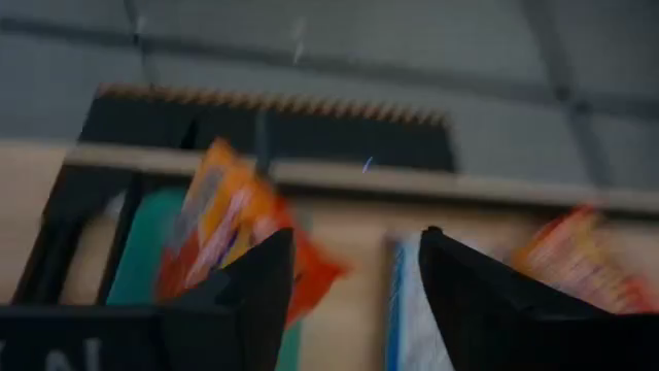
What's the distance from my viewpoint to pixel <527, 15>? Measure in inches. Answer: 68.9 inches.
What is the true 3D distance from pixel <342, 214> to pixel <340, 259>? Measure in inches. Answer: 1.6 inches.
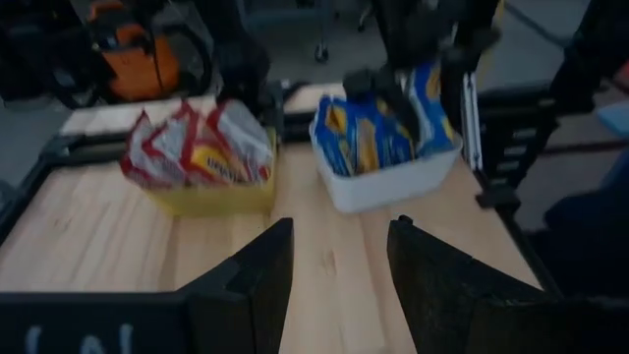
What's the distance from my viewpoint to pixel <42, 244>? Measure in inches. Answer: 18.1 inches.
What is the true 3D distance from pixel <63, 251> to pixel <507, 108>? Measure in inches. Answer: 30.6 inches.
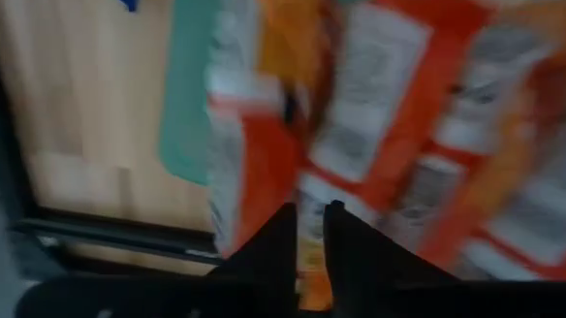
What's the distance from my viewpoint to pixel <89, 135>? Measure in inches. Answer: 10.8 inches.
What is the true 3D distance from pixel <83, 43> to pixel <107, 163>? Measure in inches. Answer: 4.0 inches.
